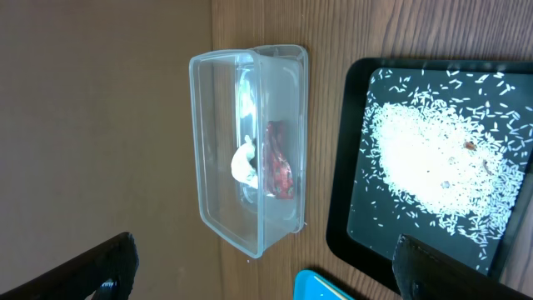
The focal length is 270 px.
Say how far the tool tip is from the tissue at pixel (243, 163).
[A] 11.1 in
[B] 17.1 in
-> [B]
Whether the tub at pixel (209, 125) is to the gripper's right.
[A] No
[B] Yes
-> [A]
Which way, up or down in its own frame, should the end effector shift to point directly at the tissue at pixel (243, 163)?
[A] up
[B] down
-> [B]
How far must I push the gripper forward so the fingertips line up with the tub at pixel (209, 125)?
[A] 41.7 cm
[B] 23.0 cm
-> [A]
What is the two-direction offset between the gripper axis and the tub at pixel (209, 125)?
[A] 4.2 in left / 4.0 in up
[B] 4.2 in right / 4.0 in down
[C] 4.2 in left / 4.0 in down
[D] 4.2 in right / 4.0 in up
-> [C]
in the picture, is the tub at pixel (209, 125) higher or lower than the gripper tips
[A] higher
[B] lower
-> [A]
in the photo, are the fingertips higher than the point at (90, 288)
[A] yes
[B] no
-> [A]
